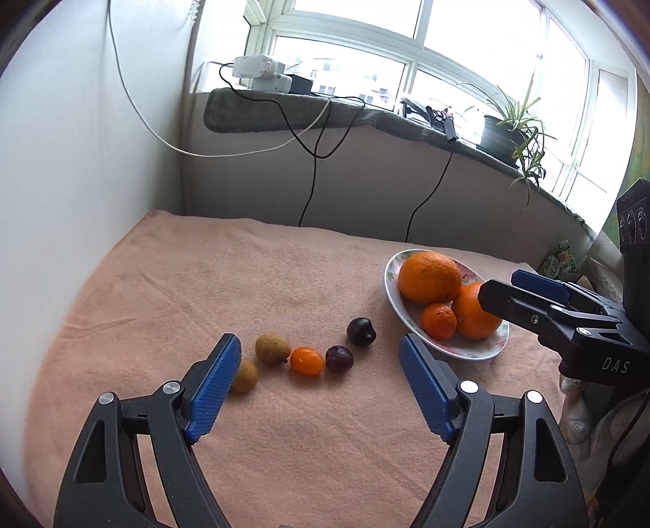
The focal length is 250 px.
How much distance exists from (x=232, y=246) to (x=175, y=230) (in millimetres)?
93

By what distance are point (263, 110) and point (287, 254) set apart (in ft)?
0.902

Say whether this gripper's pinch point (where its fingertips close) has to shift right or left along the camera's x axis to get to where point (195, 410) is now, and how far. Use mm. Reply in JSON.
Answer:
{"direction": "left", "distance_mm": 40}

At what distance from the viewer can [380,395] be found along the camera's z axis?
18.9cm

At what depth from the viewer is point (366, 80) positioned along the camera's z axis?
0.940 metres

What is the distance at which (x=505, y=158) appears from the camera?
1.550 ft

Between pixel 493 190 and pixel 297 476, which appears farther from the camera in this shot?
pixel 493 190

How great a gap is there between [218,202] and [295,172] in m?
0.171

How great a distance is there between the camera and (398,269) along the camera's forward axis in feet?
0.964

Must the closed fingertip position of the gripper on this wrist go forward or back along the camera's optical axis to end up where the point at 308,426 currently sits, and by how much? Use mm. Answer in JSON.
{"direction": "forward", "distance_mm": 29}

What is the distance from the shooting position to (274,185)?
45.7 cm

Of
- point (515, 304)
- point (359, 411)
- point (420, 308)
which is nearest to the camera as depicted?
point (515, 304)

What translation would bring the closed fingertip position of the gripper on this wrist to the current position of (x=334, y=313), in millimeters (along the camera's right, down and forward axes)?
(15, 10, 124)

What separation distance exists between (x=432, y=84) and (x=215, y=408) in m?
1.448

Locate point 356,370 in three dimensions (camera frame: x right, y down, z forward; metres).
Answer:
(0.032, 0.089, 0.208)

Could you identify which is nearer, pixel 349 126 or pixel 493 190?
pixel 349 126

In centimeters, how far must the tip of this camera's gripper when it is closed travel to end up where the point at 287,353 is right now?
7.9

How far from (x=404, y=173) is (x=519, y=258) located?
0.559 meters

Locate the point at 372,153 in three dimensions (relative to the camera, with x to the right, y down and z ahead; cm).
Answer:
(9.9, -22.1, 43.1)

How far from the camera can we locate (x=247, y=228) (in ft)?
1.116

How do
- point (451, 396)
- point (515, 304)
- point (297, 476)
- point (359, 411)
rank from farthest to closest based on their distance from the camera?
point (359, 411) → point (297, 476) → point (515, 304) → point (451, 396)

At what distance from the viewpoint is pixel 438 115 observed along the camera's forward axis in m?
0.482

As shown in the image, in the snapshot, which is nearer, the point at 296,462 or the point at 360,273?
the point at 296,462

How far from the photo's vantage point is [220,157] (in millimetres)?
418

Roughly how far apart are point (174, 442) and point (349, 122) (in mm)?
473

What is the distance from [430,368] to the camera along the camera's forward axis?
84 mm

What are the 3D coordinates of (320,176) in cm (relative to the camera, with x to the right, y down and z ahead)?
(0.0, -17.8, 45.0)
